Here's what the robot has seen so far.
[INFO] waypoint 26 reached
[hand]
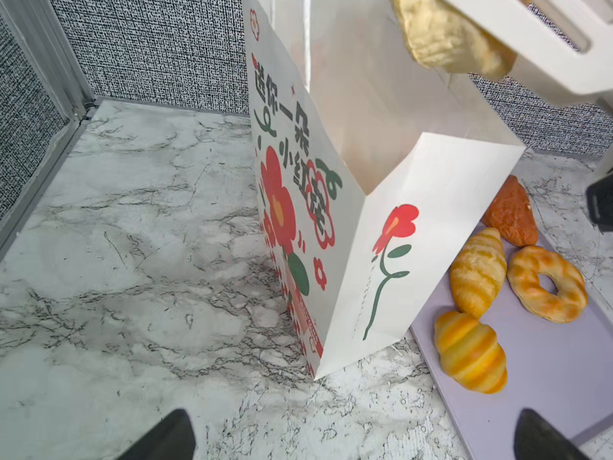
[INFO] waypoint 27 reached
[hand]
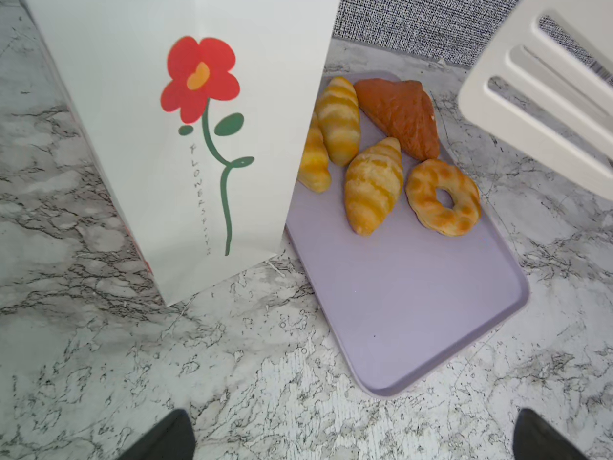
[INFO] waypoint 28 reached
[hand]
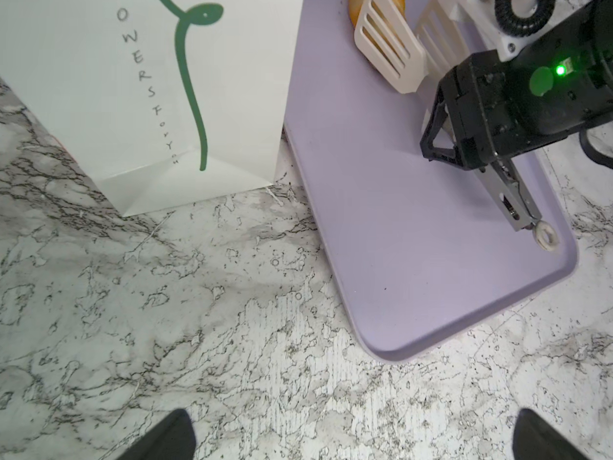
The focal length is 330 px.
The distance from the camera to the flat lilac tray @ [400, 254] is 283 mm.
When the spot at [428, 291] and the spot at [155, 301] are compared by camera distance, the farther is the spot at [428, 291].
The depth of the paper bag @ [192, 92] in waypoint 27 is 151 mm.
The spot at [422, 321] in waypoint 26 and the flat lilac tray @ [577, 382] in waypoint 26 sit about 194 mm from each other.
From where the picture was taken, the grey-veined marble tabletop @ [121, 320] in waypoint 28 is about 235 mm away.
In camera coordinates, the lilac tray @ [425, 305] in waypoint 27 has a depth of 354 mm.
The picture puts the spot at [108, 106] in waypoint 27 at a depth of 134 mm.
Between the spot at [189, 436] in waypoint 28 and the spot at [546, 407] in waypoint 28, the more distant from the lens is the spot at [546, 407] in waypoint 28.
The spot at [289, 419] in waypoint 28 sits 233 mm from the camera.
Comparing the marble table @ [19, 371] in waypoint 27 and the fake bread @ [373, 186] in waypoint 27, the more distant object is the fake bread.
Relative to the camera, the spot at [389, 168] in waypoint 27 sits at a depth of 368 mm.
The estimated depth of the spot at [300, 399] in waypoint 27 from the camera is 292 mm.
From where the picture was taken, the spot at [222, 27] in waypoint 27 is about 133 mm away.
